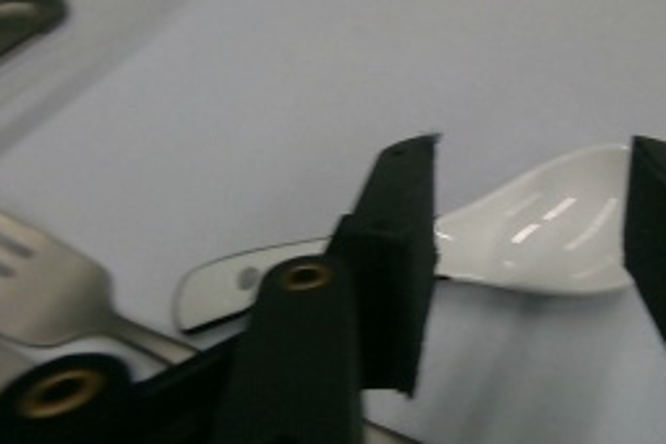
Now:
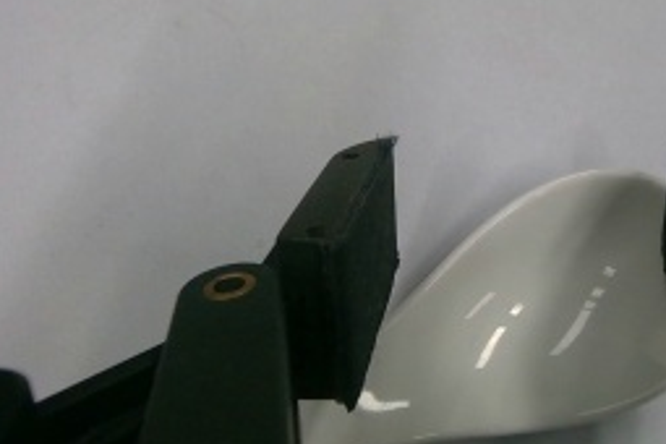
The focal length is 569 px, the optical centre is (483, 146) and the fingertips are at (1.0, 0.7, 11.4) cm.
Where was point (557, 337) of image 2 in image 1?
[570, 239]
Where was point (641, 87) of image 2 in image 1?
[663, 120]
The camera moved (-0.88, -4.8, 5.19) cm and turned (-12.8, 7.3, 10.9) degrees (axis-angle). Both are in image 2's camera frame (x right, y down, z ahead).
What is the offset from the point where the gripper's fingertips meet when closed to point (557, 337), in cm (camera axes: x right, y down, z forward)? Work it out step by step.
Same point in image 1: (570, 239)
Lens distortion: small
Without the rotation = (570, 239) rotated by (12.8, -7.3, -10.9) degrees = (500, 100)
Disparity in y = 100 - 337 = -237 px
Pixels from centre = 100 - 146 = -46 px
Depth = (focal length * move down - pixels from centre * move ahead) / disparity = (569 * (-4.8) - (-46) * 5.19) / (-237) = (-2731.2 - (-238.74)) / (-237) = -2492.46 / (-237) = 10.5 cm
Right of the camera = (x - centre x) * depth / focal length = (557 - 483) * 10.5 / 569 = 1.4 cm
Down from the camera = (y - centre y) * depth / focal length = (337 - 146) * 10.5 / 569 = 3.5 cm
From the fingertips = (right, down, depth) - fingertips = (1.4, 3.5, 10.5) - (1.0, 0.7, 11.4) = (0.4, 2.8, -0.9) cm
Between the fingers? no
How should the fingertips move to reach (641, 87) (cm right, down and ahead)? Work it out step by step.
Same point in image 1: (663, 120)
Lens distortion: small
Without the rotation = (663, 120) rotated by (12.8, -7.3, -10.9) degrees = (571, -35)
Disparity in y = -35 - 87 = -122 px
Pixels from centre = -35 - 146 = -181 px
Depth = (focal length * move down - pixels from centre * move ahead) / disparity = (569 * (-4.8) - (-181) * 5.19) / (-122) = (-2731.2 - (-939.39)) / (-122) = -1791.81 / (-122) = 14.7 cm
Right of the camera = (x - centre x) * depth / focal length = (641 - 483) * 14.7 / 569 = 4.1 cm
Down from the camera = (y - centre y) * depth / focal length = (87 - 146) * 14.7 / 569 = -1.5 cm
From the fingertips = (right, down, depth) - fingertips = (4.1, -1.5, 14.7) - (1.0, 0.7, 11.4) = (3.1, -2.2, 3.3) cm
Between the fingers? no
